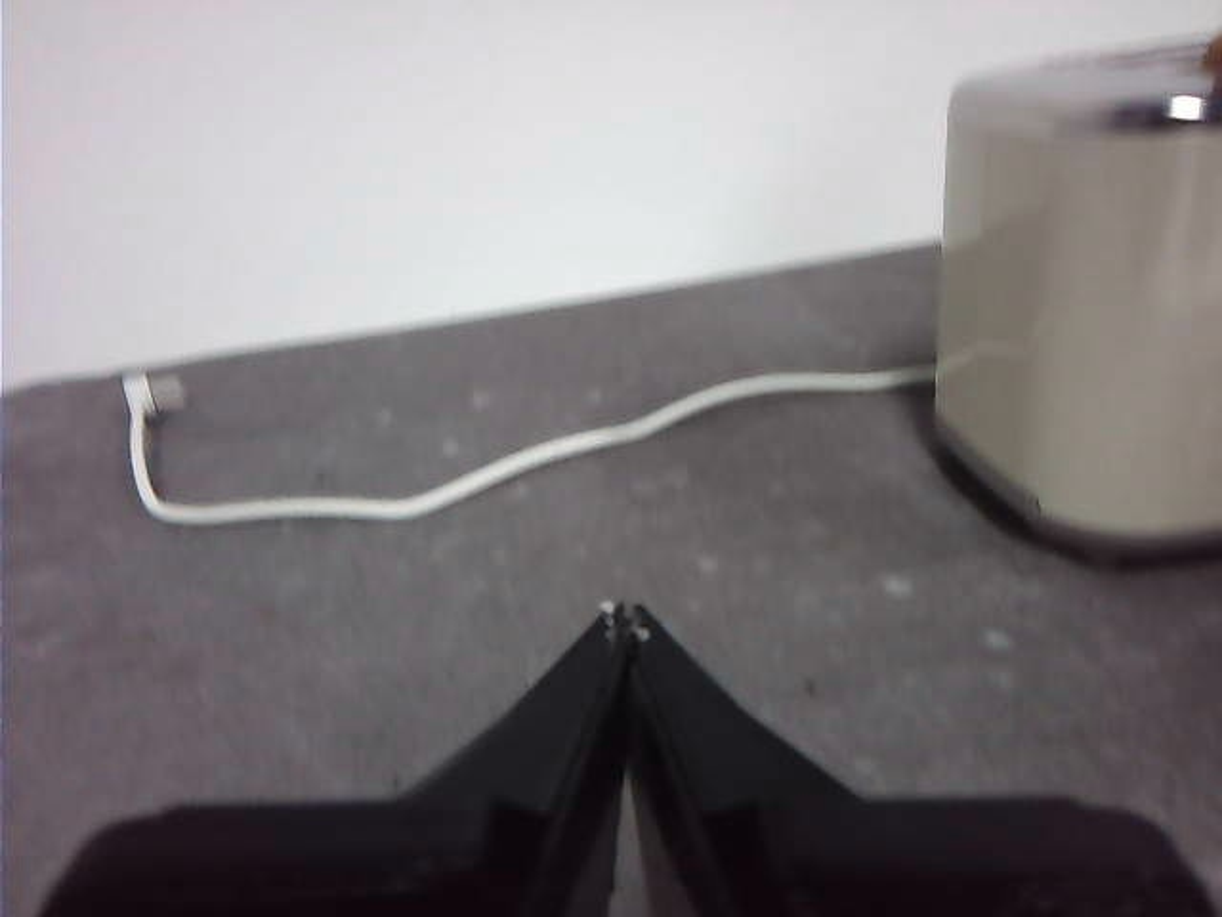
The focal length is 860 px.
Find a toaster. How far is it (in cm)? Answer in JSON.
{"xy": [1091, 287], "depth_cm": 29.8}
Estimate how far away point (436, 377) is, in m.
0.621
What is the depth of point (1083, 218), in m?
0.291
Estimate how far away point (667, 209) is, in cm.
73.5
